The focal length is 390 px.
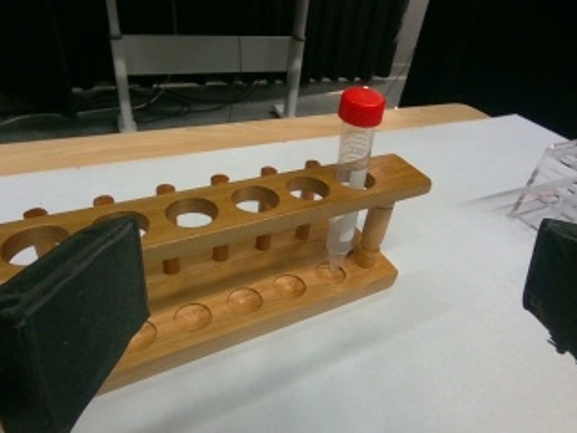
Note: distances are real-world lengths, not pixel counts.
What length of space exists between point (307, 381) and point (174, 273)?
0.100 meters

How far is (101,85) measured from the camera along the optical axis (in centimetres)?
199.4

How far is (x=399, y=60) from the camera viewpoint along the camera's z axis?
264.9 centimetres

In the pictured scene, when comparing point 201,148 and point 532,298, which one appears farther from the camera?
point 201,148

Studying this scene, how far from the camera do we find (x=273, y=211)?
181 mm

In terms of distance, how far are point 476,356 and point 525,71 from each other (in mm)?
1181

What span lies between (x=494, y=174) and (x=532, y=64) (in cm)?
90.9

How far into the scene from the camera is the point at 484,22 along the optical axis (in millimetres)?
1277

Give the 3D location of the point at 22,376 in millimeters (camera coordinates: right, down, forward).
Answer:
(-38, 23, 56)

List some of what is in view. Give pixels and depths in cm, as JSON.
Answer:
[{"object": "wooden rack", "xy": [213, 224], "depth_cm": 17.0}]

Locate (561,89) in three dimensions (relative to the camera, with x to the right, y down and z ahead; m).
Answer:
(0.722, -0.336, 1.012)

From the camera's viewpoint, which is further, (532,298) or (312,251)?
(312,251)

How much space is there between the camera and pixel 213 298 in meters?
0.226

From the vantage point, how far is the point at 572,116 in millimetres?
990

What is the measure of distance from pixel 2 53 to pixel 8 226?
171.4cm

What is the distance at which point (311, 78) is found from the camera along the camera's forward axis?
236.5 cm

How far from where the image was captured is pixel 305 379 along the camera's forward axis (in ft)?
0.685

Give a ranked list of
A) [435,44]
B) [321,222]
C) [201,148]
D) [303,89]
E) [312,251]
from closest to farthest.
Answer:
1. [312,251]
2. [321,222]
3. [201,148]
4. [435,44]
5. [303,89]
